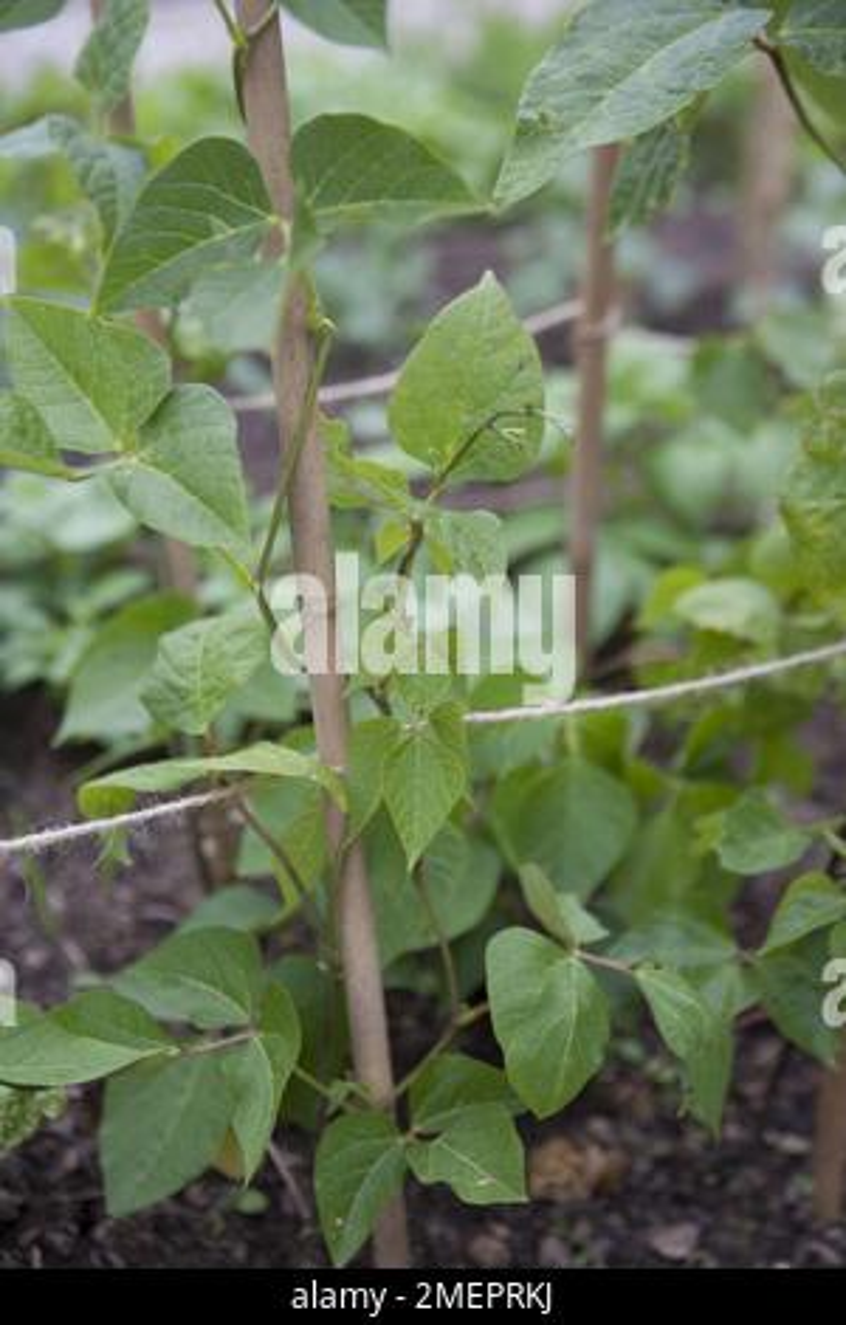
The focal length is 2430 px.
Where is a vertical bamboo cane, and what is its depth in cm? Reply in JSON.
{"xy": [593, 390], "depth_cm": 139.9}
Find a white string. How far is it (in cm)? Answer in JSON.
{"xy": [393, 379], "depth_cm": 123.7}
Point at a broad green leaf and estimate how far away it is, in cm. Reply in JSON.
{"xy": [201, 771], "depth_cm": 93.2}
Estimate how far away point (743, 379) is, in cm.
146.9
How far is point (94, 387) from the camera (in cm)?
93.2
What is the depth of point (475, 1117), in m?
1.013
